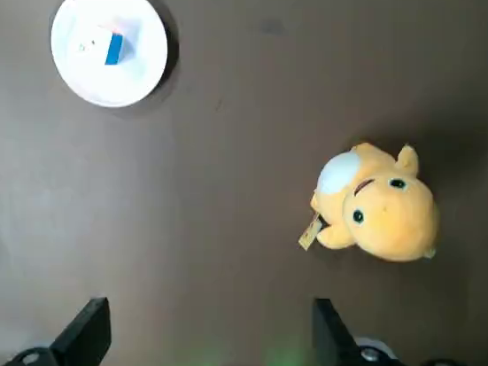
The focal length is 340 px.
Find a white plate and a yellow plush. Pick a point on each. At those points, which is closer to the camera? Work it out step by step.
White plate: pixel (111, 5), depth ~ 53.1 cm
Yellow plush: pixel (372, 200), depth ~ 40.8 cm
Comparison: 40.8 < 53.1
Answer: yellow plush
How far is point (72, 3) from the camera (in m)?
0.528
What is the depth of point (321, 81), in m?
0.565
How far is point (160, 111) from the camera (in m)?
0.581
